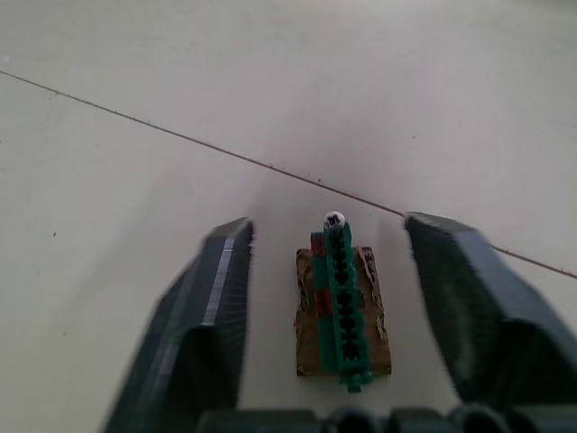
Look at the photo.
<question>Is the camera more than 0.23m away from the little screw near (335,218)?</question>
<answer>no</answer>
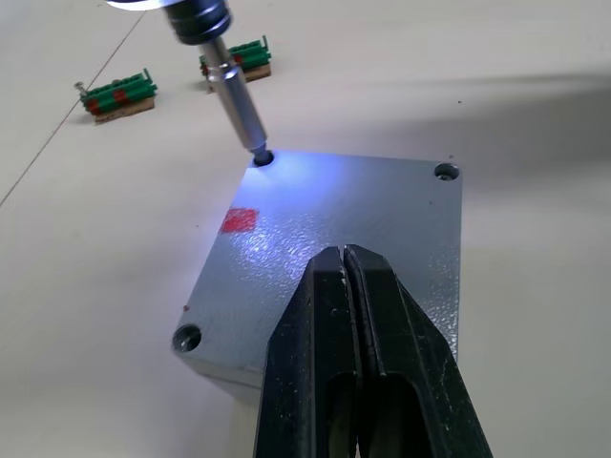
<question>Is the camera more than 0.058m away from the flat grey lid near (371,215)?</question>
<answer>yes</answer>
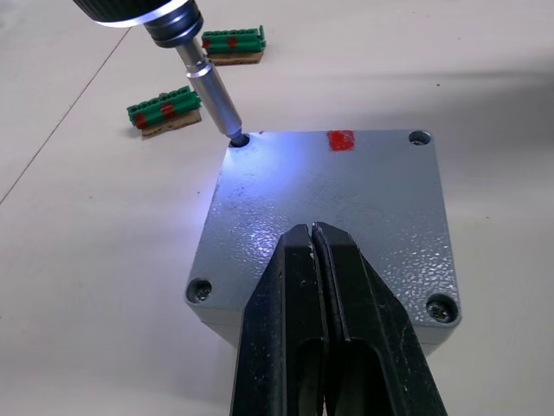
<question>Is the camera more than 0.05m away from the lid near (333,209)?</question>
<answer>yes</answer>
